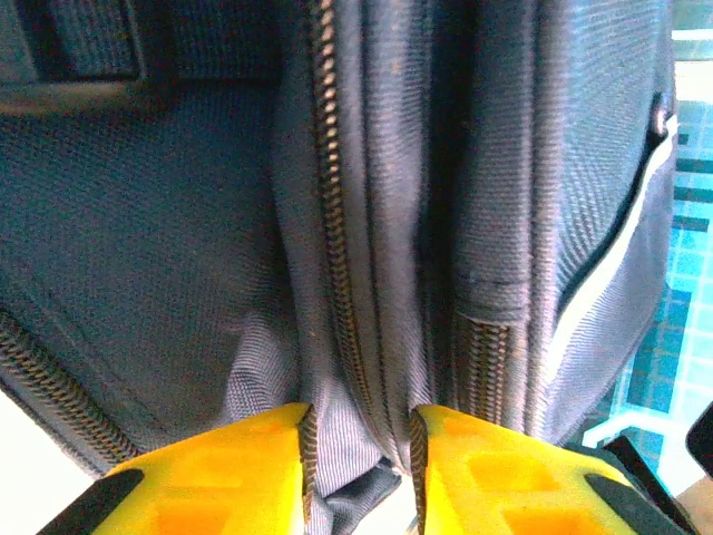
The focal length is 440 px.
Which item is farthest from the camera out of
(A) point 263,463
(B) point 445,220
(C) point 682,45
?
(C) point 682,45

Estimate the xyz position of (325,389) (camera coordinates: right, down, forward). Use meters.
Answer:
(-0.007, 0.029, 0.103)

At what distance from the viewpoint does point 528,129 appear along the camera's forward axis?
2.85 inches

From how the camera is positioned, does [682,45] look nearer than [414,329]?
No

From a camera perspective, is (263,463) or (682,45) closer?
(263,463)

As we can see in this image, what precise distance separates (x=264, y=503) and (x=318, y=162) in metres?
0.05

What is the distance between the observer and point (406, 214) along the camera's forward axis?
81 millimetres

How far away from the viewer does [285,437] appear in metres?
0.07

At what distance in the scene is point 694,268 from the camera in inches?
24.19

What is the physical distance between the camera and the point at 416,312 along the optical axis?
9.1 centimetres

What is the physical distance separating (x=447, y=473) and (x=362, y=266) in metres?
0.04

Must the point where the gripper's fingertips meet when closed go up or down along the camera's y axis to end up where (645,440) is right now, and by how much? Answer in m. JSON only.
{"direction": "down", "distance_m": 0.214}

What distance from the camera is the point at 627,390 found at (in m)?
0.63

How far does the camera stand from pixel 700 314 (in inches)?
23.84

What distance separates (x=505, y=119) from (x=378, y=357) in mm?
54

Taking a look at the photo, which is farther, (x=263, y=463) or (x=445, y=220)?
(x=445, y=220)

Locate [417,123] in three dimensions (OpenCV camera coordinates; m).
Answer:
(0.010, -0.025, 0.074)

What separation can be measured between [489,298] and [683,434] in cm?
70.3

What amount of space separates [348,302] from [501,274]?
3.1 cm

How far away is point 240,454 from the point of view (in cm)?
6.9

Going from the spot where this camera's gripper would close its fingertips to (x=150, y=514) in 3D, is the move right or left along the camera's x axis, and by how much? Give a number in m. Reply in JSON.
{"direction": "left", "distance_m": 0.028}

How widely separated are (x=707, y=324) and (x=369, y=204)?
2.369 ft

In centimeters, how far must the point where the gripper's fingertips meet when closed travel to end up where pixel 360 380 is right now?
1.1

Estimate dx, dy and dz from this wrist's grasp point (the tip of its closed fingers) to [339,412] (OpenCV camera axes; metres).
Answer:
(-0.006, 0.002, 0.016)

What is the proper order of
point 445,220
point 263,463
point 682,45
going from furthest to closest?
point 682,45
point 445,220
point 263,463

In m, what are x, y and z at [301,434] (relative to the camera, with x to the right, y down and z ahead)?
(-0.010, 0.030, 0.079)

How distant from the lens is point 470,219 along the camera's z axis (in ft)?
0.27
